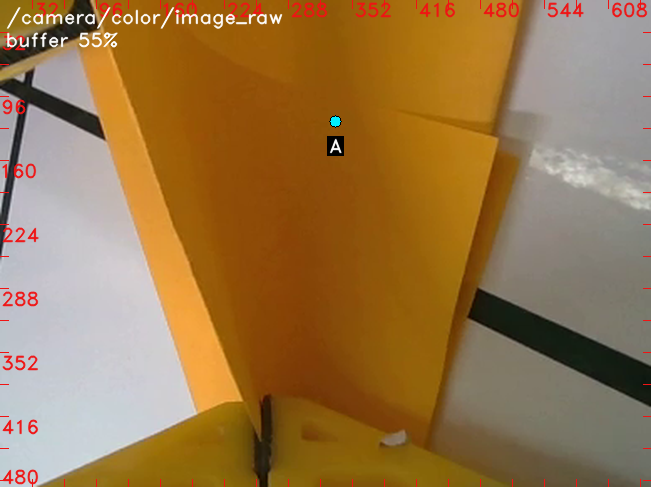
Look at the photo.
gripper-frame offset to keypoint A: Right by 0.9 centimeters; up by 4.2 centimeters; forward by 1.6 centimeters.
